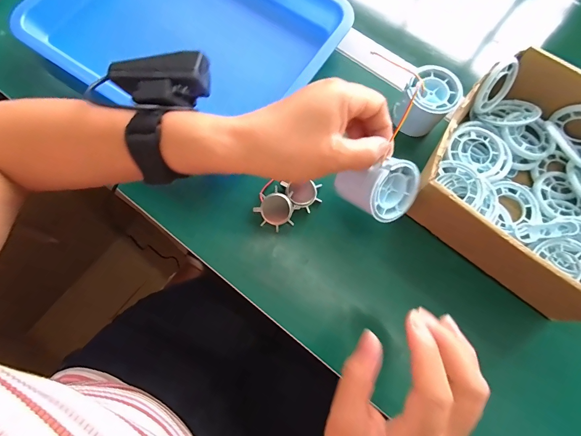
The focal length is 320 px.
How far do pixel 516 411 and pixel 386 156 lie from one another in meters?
0.342

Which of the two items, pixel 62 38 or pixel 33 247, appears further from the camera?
pixel 33 247

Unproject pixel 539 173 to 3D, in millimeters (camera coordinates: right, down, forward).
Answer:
(264, -48, 350)

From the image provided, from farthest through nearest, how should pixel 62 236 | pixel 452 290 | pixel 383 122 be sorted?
pixel 62 236
pixel 452 290
pixel 383 122

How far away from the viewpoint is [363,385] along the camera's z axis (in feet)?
0.718

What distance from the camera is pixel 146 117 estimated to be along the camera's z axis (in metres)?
0.220

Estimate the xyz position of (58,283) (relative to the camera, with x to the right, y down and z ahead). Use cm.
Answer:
(-64.9, 18.2, 86.6)

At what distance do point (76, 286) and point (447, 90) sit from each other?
1113 mm

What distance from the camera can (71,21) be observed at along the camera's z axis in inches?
15.13

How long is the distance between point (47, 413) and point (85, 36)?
1.458 ft

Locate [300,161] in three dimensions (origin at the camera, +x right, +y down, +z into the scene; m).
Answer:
(0.006, -0.040, 0.220)

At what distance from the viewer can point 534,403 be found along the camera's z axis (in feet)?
1.215

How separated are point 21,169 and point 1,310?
2.479ft

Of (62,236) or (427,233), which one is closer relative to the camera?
(427,233)

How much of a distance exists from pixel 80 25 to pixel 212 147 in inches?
13.97

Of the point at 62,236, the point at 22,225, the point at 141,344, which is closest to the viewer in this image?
the point at 141,344

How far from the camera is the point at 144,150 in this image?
22.2 cm

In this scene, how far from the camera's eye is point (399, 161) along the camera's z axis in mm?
269

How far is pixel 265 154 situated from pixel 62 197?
73.8 centimetres

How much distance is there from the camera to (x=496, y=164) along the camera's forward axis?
33.2cm

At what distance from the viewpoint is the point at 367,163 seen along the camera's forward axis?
0.236 m

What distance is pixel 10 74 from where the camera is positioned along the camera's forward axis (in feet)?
1.255
